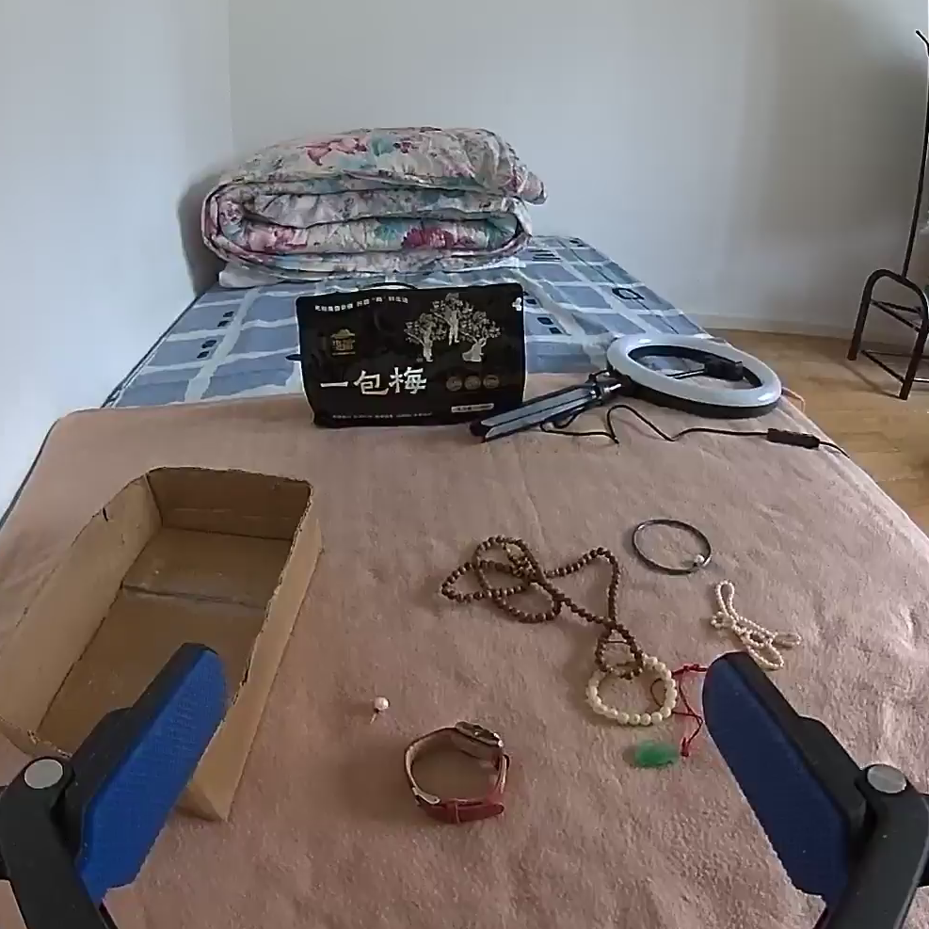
- To pick up the black snack bag at pixel 386,354, how wide is it across?
- 146 millimeters
- Give the true size of the black snack bag at pixel 386,354 along its longest axis.
- 233 millimeters
- How far is the red-strapped watch at pixel 474,741 from me, looking through this camera?
- 310 millimeters
- Quick check: how far is the cardboard box at pixel 192,553 from the red-strapped watch at pixel 474,741?
- 282 millimeters
- From where this photo was taken, how far away is the cardboard box at pixel 192,553?
- 446 millimeters
